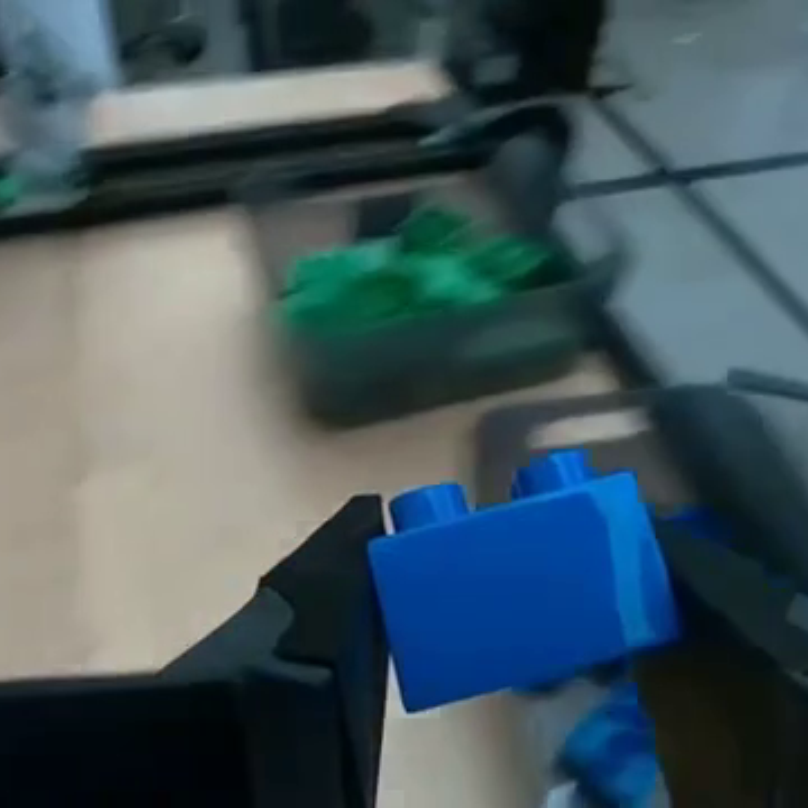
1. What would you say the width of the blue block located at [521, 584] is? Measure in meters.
0.020
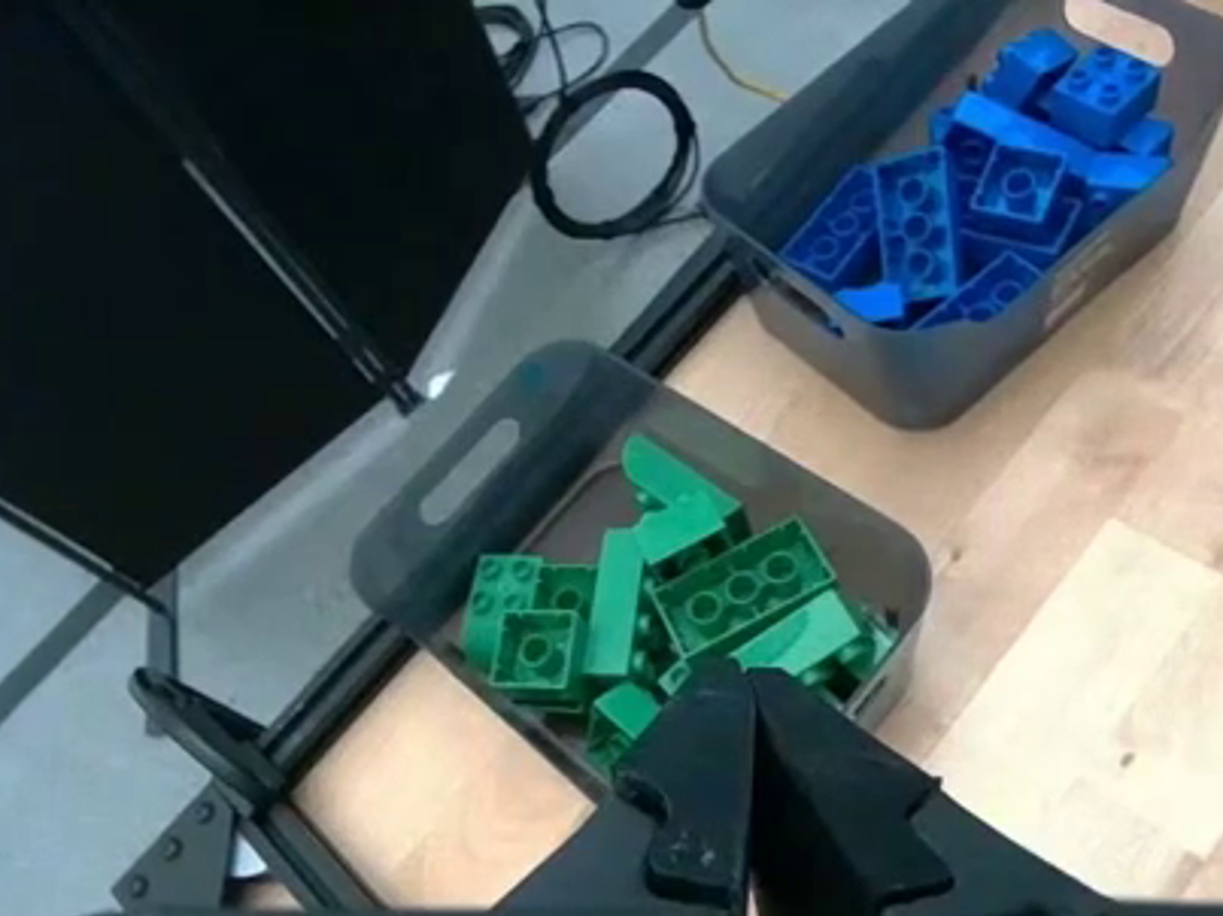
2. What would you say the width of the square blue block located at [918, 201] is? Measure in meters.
0.033
